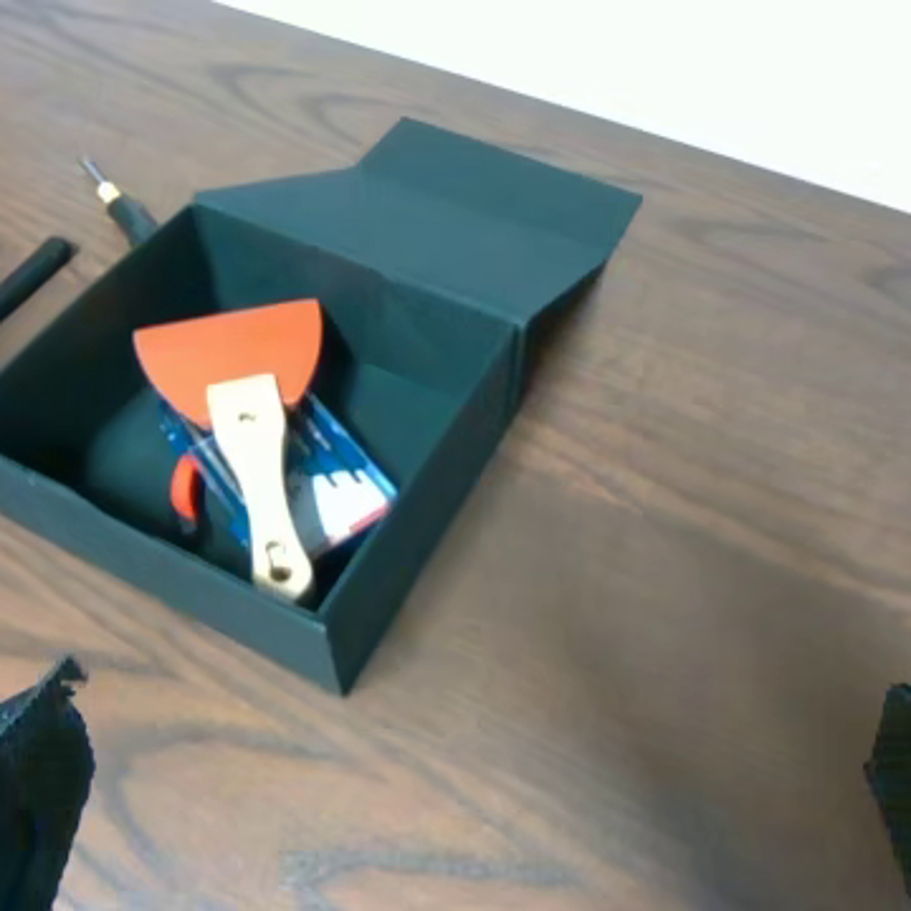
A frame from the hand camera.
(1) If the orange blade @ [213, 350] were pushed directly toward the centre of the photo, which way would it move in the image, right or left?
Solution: right
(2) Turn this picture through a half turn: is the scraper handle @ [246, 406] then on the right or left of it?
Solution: right
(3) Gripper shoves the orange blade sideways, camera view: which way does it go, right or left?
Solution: left
